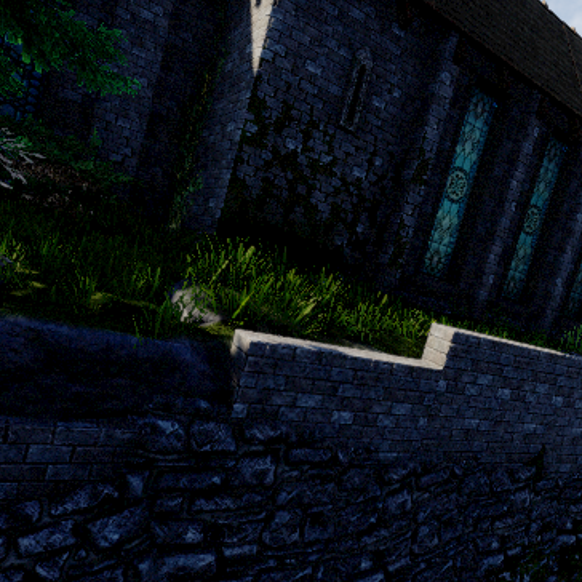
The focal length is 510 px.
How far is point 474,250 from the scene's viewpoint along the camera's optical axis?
1273cm

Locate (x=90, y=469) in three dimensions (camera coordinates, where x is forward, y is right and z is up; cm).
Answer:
(539, -196, -180)

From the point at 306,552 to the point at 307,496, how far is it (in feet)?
2.41

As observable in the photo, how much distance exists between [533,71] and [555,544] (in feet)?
36.1

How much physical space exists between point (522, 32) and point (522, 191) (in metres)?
3.94

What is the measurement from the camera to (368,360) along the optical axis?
6568 millimetres

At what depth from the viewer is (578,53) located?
48.0ft

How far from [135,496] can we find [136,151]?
28.1ft

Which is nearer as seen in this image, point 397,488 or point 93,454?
point 93,454

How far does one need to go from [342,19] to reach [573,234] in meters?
8.69

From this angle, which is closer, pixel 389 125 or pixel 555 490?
pixel 555 490

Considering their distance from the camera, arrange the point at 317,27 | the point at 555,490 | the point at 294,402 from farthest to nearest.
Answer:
the point at 317,27, the point at 555,490, the point at 294,402

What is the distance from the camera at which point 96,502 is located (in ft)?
17.5

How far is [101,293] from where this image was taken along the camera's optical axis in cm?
648

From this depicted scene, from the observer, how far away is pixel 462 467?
25.3 ft

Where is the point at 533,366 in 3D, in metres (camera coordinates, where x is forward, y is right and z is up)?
(8.01, 4.08, -1.27)

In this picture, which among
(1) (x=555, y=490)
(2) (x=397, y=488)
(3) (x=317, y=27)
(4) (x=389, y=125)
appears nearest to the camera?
(2) (x=397, y=488)

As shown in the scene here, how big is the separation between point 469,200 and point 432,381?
705cm

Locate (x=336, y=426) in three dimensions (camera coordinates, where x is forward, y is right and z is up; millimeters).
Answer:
(6545, 614, -1768)

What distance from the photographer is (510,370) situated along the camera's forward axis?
7.78 meters

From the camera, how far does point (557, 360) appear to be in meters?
8.25

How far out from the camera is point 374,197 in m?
11.5

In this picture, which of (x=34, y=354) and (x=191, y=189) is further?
(x=191, y=189)
